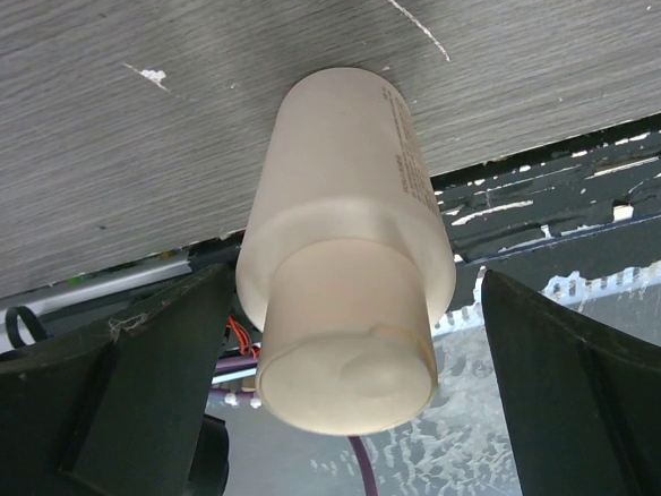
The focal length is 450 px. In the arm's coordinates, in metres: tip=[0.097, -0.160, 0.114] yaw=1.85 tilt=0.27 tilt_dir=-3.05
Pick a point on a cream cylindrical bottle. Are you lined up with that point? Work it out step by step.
Cream cylindrical bottle: at (344, 236)
Going straight down, the gripper lands at: (355, 276)
Error right in the image ≈ -0.004 m
Error up in the image ≈ 0.029 m
Image right, in the arm's axes = (cos(yaw), sin(yaw)) = (cos(1.85), sin(1.85)) = (-0.276, 0.961)
Image up, in the arm's axes = (-sin(yaw), cos(yaw)) = (-0.961, -0.276)
Move = error right × image right + error up × image up = -0.004 × (-0.276, 0.961) + 0.029 × (-0.961, -0.276) = (-0.027, -0.012) m
New position = tip + move = (0.097, -0.160) + (-0.027, -0.012) = (0.070, -0.172) m
Distance to move = √((-0.027)² + (-0.012)²) = 0.030 m
Lined up (within 0.02 m)? 0.030 ≥ 0.02, so no
